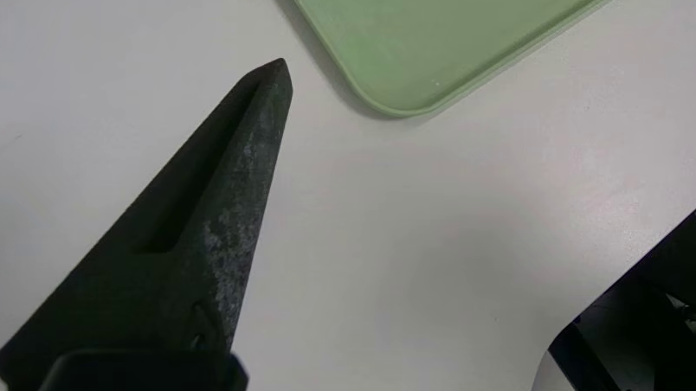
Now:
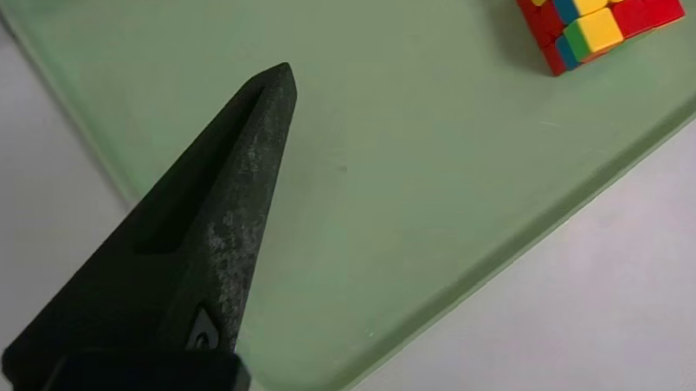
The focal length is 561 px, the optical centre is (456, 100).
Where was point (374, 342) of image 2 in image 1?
[452, 81]
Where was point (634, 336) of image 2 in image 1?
[660, 105]
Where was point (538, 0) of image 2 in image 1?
out of view
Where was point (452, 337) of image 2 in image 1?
[514, 86]
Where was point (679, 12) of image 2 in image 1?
out of view
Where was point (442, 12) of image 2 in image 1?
out of view
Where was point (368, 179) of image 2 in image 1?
out of view
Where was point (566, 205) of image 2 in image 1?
out of view
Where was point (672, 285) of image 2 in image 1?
[689, 69]
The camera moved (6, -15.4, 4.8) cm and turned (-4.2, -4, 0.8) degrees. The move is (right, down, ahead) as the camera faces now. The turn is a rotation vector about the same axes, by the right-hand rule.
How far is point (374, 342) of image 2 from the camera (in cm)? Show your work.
In image 1: (452, 81)
Lens distortion: small
With the camera's turn undone = (452, 81) rotated by (4.2, 4, -0.8) degrees = (491, 39)
Shift in y = 39 − 342 = -303 px
Pixels from centre = 39 − 100 = -61 px
Depth = (focal length × move down − pixels from centre × move ahead) / shift = (561 × (-15.4) − (-61) × 4.8) / (-303) = (-8639.4 − (-292.8)) / (-303) = -8346.6 / (-303) = 27.5 cm
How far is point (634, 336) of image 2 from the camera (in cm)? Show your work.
In image 1: (660, 105)
Lens distortion: small
With the camera's turn undone = (660, 105) rotated by (4.2, 4, -0.8) degrees = (706, 60)
Shift in y = 60 − 336 = -276 px
Pixels from centre = 60 − 100 = -40 px
Depth = (focal length × move down − pixels from centre × move ahead) / shift = (561 × (-15.4) − (-40) × 4.8) / (-276) = (-8639.4 − (-192)) / (-276) = -8447.4 / (-276) = 30.6 cm
